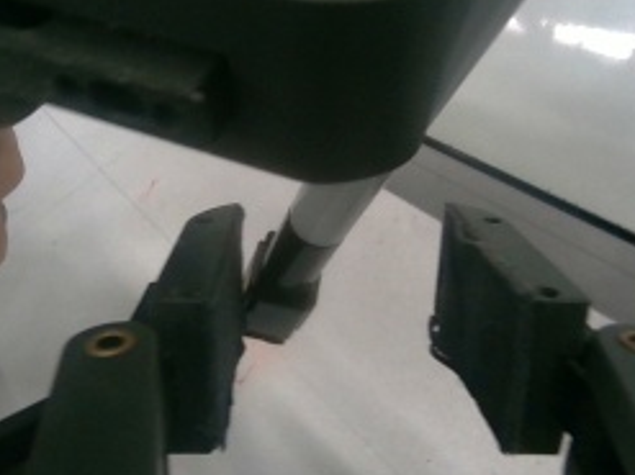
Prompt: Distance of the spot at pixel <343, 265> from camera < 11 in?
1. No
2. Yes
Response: 2

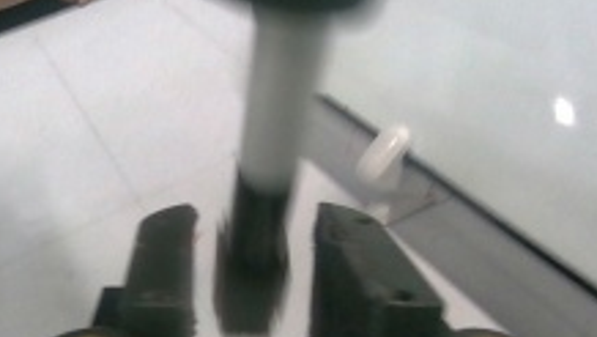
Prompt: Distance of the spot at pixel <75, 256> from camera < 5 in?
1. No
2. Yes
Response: 1

